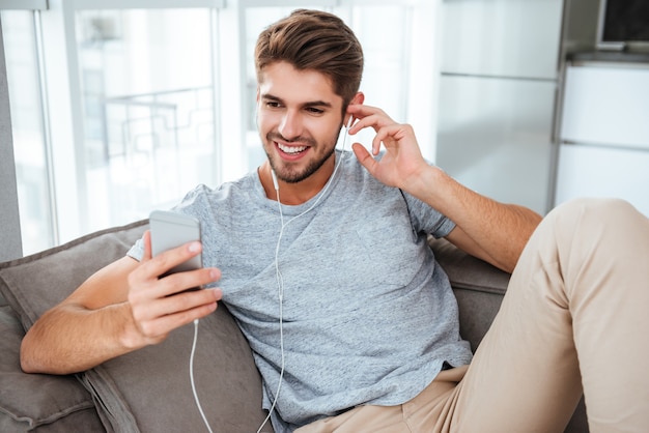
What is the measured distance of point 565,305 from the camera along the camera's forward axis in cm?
130

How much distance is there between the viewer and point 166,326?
119 centimetres

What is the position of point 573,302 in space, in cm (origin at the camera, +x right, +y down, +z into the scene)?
(41, 14, 126)

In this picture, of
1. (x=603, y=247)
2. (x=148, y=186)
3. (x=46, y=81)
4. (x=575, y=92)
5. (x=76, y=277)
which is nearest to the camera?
(x=603, y=247)

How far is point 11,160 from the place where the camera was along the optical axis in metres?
1.79

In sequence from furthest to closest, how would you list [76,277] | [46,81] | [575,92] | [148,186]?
1. [575,92]
2. [148,186]
3. [46,81]
4. [76,277]

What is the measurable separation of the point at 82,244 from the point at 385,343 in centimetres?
66

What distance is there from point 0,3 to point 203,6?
0.92 m

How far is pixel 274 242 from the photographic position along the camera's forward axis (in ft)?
5.29

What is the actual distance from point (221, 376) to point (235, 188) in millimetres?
419

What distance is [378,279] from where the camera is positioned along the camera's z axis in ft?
5.25

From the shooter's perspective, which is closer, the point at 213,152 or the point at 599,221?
the point at 599,221

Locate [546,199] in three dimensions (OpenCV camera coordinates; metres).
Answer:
(1.14, -0.09, 3.96)

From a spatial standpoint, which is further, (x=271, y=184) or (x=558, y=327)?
(x=271, y=184)

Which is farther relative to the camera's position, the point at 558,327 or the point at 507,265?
the point at 507,265

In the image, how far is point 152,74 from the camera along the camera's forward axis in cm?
280

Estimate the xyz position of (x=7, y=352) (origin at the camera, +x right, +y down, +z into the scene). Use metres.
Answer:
(-0.57, 0.24, 1.39)

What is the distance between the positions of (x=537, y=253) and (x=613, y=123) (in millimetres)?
2637

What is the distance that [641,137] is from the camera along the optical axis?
3682 millimetres

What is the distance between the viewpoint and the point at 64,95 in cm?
221

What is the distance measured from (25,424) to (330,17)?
1.04 m

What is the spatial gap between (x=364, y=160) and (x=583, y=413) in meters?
0.72

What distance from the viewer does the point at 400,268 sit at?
163 centimetres
